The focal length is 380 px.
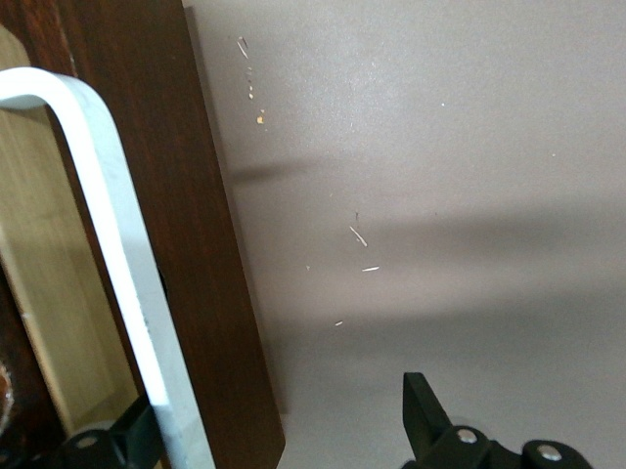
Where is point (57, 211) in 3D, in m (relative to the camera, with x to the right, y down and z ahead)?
(-0.089, -0.009, 0.130)

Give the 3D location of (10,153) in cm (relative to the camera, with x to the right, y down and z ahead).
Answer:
(-9.5, -2.6, 11.7)

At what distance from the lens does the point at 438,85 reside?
0.22 metres

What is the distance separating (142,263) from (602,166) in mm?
239

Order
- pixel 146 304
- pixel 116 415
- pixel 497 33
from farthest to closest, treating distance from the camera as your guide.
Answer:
pixel 497 33
pixel 116 415
pixel 146 304

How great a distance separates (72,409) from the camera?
0.13m

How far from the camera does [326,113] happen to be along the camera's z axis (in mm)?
240

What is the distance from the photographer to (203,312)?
0.21m

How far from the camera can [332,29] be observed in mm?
227

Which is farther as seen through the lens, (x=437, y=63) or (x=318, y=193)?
(x=318, y=193)

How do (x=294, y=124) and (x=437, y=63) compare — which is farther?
(x=294, y=124)

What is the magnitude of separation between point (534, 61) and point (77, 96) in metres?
0.22

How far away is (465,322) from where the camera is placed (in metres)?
0.25

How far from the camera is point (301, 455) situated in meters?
0.31

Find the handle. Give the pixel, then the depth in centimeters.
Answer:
(108, 244), 11.3 centimeters

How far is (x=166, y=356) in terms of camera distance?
0.12 metres

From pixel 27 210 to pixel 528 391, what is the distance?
0.29 metres

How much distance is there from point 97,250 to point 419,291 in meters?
0.19
